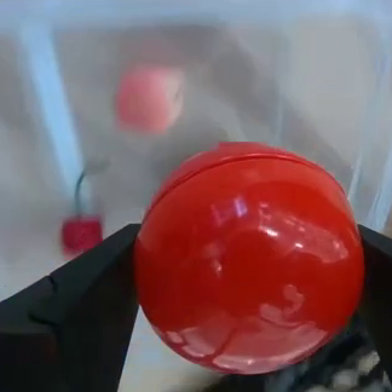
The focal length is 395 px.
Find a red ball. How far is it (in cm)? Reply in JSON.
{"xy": [247, 254], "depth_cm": 7.9}
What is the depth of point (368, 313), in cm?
9.4
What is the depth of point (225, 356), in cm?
8.6
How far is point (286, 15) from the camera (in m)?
0.180
